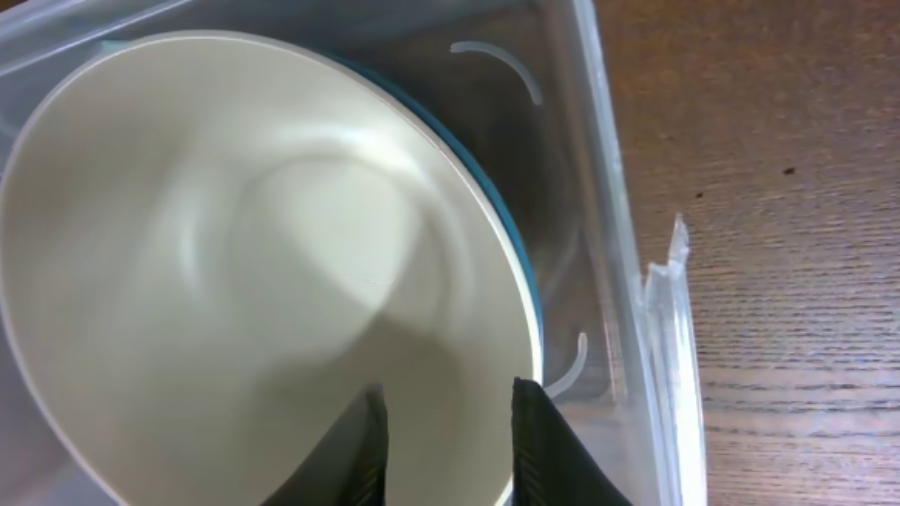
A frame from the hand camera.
alignment offset from the gripper's centerline to the container at 465,22:
1cm right; 6cm up
the container at 465,22 approach-axis distance ahead of gripper:
13cm
